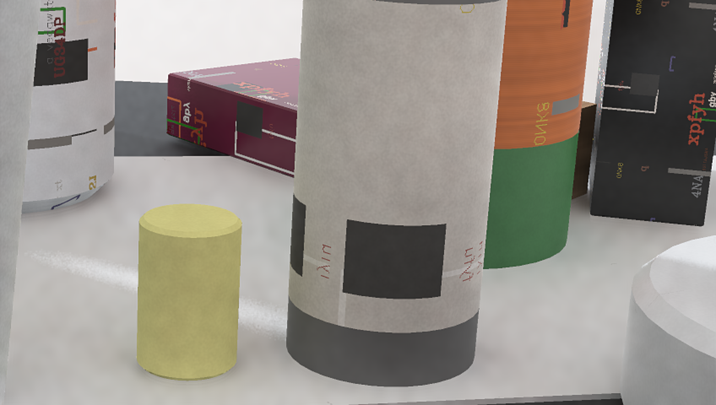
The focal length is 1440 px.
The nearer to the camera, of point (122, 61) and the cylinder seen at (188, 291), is the cylinder seen at (188, 291).
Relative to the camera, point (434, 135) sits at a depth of thirty-five centimetres.
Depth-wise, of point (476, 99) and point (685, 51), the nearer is point (476, 99).
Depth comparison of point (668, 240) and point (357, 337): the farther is point (668, 240).
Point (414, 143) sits thirty-five centimetres from the camera.
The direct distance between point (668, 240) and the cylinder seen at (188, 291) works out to twenty-one centimetres.
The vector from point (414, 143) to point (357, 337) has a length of five centimetres.
